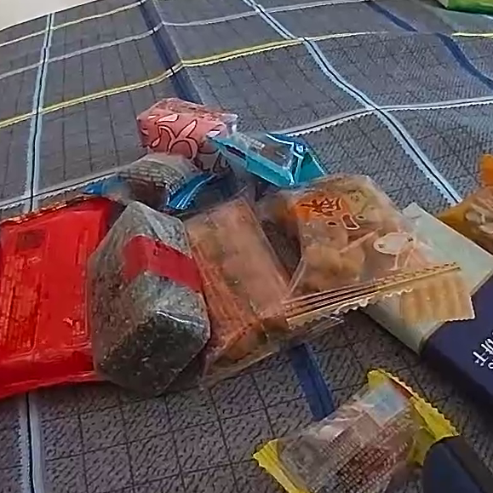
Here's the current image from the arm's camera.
- Would the grey-and-red block at <148, 299> have to shift left in the image to move horizontally toward the yellow-edged snack? Return JSON.
- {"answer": "no"}
- A rangefinder aimed at the yellow-edged snack accidentally measured the red packet at <37, 299> instead. Is the resulting reading for the yellow-edged snack too low or too high? Return JSON.
- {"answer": "too high"}
- Sweeping a vertical line from the image's left edge toward its right, would it reach the red packet at <37, 299> before the yellow-edged snack? Return JSON.
- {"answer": "yes"}
- Is the strip of image to the left of the grey-and-red block at <148, 299> narrower than the strip to its right? Return JSON.
- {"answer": "yes"}
- A laser rangefinder at the camera fires one pulse that strikes both the yellow-edged snack and the red packet at <37, 299>. Does the reflection off the yellow-edged snack come back earlier? Return JSON.
- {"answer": "yes"}
